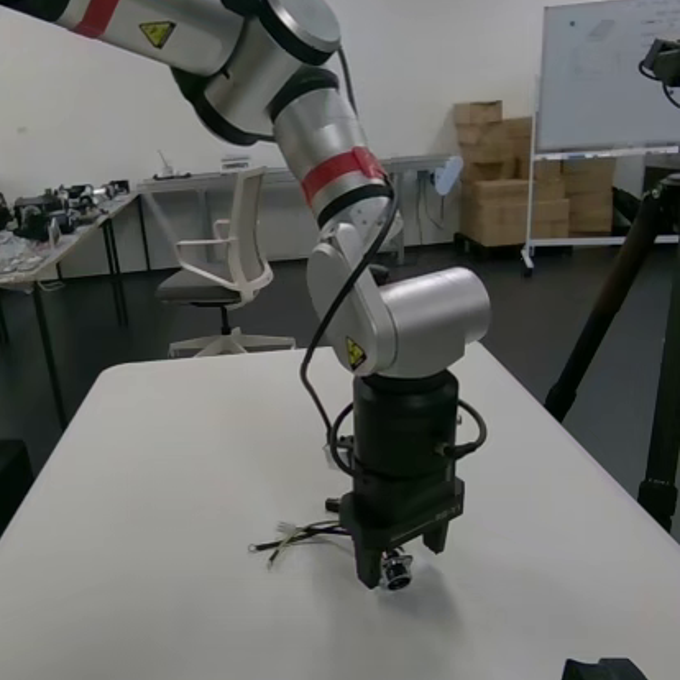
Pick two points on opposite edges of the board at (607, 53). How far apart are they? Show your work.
Real size ≈ 86.0 cm
Edge pixels: (607, 0), (607, 150)
Size in pixels = 150 - 0 = 150 px
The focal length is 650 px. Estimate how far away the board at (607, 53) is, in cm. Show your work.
Depth = focal length · real size / size in pixels = 650 · 86.0 / 150 = 372.7 cm
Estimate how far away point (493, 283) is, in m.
4.21
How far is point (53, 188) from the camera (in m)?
4.96
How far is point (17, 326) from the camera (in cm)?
399.3
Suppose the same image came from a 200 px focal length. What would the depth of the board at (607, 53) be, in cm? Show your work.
Depth = focal length · real size / size in pixels = 200 · 86.0 / 150 = 114.7 cm
